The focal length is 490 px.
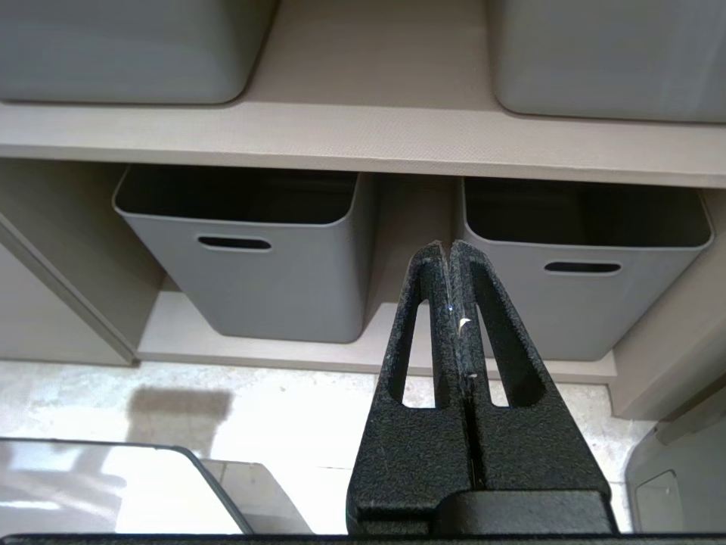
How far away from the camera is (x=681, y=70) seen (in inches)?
13.28

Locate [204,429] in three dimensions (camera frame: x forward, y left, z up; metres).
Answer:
(0.713, 0.223, -0.221)

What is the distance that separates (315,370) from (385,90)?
454 mm

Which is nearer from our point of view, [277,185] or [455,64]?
[455,64]

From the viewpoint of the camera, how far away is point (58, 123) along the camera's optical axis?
428 mm

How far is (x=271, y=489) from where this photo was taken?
660 millimetres

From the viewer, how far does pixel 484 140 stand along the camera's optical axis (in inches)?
15.27

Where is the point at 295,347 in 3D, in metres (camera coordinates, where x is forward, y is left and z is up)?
(0.739, 0.099, -0.110)

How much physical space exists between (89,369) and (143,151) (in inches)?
19.77

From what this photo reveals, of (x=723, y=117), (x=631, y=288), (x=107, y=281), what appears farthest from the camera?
(x=107, y=281)

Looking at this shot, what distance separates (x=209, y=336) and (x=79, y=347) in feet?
0.56

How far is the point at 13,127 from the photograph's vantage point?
428 millimetres

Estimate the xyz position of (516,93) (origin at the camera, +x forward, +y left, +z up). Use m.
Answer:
(0.378, -0.122, 0.142)

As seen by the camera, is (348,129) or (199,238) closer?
(348,129)

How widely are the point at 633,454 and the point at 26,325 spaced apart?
0.83 meters

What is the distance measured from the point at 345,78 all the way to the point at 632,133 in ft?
0.82

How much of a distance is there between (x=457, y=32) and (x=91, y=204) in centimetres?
46.6

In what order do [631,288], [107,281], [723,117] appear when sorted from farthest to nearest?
[107,281] > [631,288] > [723,117]

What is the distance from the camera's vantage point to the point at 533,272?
0.50 metres

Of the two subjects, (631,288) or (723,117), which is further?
(631,288)

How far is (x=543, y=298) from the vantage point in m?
0.54

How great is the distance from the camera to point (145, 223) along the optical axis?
516mm

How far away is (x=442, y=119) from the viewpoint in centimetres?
40.5
